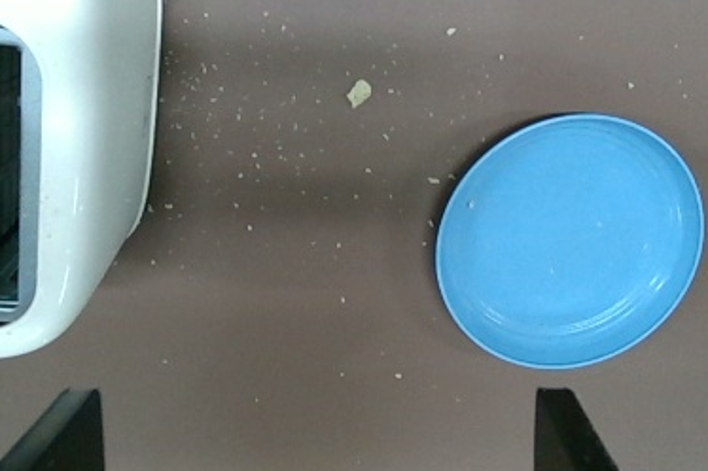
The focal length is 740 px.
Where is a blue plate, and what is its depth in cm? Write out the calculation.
Location: (570, 237)
Edges: (473, 338), (667, 144)
Size in the image = sqrt((667 - 473)**2 + (338 - 144)**2) = 274 px
Actual size ~ 19.8 cm
Distance from the camera = focal length * actual size / size in the image = 740 * 19.8 / 274 = 53.5 cm
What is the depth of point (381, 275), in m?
0.541
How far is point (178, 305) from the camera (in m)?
0.532
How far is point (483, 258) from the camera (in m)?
0.538
